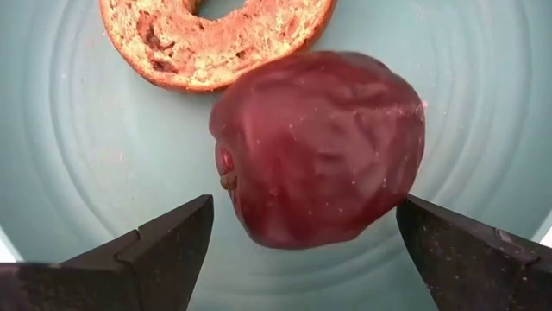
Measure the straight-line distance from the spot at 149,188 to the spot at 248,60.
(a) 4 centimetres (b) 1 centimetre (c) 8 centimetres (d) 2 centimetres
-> (c)
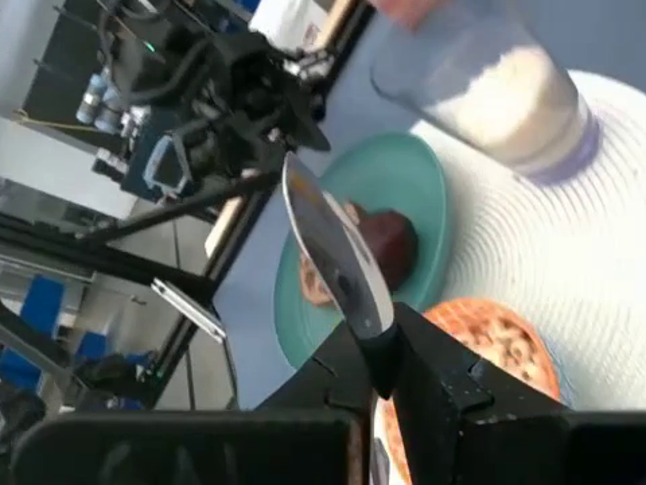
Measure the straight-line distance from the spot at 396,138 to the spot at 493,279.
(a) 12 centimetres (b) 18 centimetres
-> (b)
